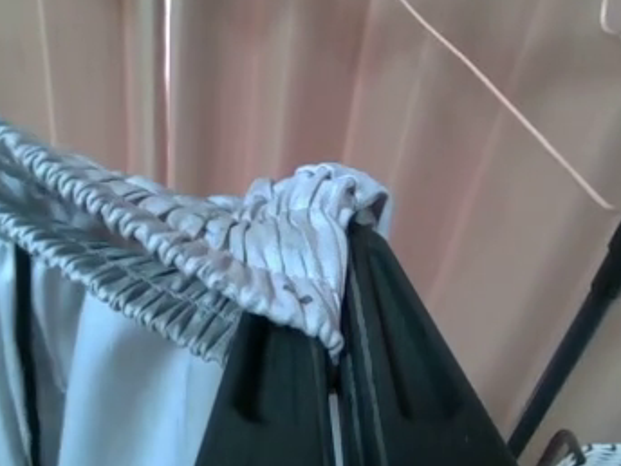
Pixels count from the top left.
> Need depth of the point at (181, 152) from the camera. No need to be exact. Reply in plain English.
98 cm, roughly.
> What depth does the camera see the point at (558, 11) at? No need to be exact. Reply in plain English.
It's about 70 cm away.
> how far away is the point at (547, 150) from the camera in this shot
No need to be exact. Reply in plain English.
Somewhere near 79 cm.
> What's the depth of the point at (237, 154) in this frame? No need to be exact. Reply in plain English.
I'd estimate 95 cm.
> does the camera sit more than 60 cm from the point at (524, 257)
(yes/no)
yes
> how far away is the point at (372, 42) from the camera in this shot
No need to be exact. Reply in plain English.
I'd estimate 78 cm.
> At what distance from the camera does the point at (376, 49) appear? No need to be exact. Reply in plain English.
The camera is 78 cm from the point at (376, 49).
